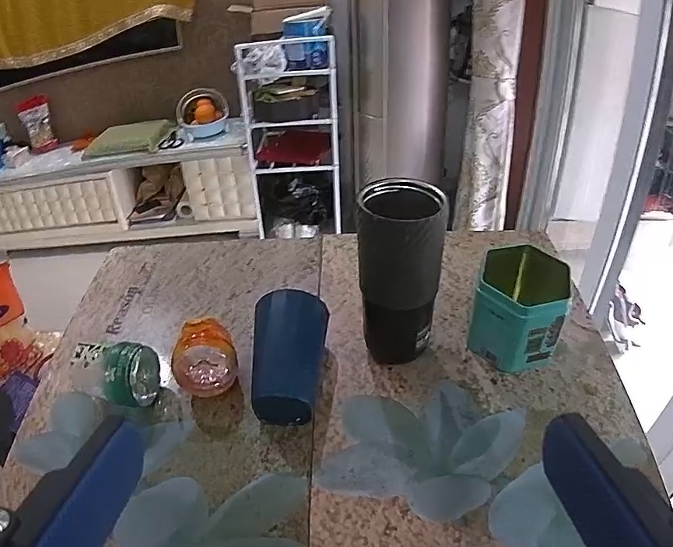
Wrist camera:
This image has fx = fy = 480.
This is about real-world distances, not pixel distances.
* **point (667,286) ↔ point (41,126) distance:** 281 cm
* **depth at point (30,59):** 162 cm
* **range delta point (297,215) minus point (517,13):** 68 cm
* **point (667,286) range from camera:** 159 cm
